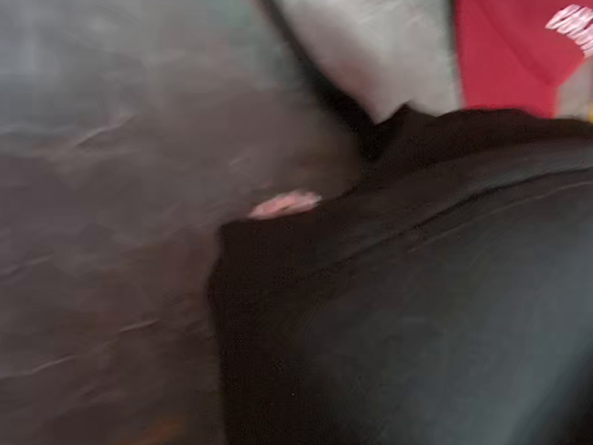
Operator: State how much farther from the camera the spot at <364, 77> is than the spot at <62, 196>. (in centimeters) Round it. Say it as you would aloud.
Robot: Ten centimetres.
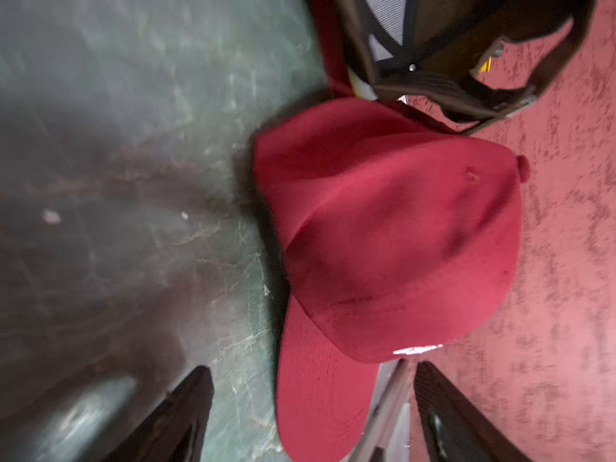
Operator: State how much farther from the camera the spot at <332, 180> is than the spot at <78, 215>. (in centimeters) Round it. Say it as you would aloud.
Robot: Three centimetres.
